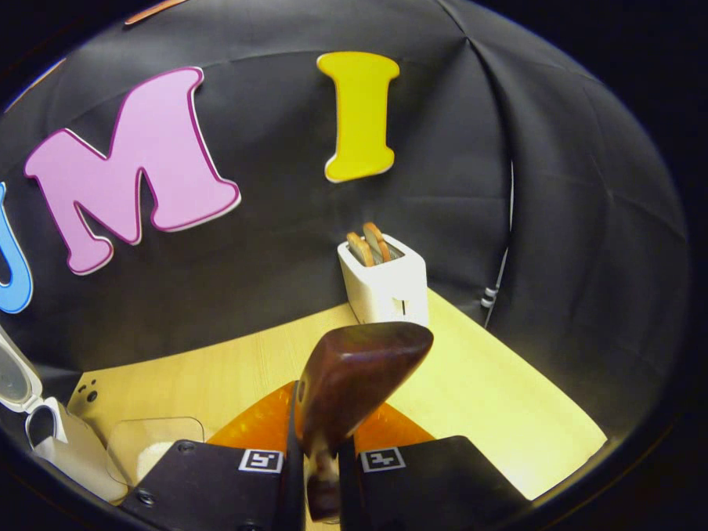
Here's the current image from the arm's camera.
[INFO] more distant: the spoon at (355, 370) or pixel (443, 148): Pixel (443, 148)
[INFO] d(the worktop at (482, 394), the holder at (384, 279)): 27.0 centimetres
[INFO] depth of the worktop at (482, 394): 31.0 centimetres
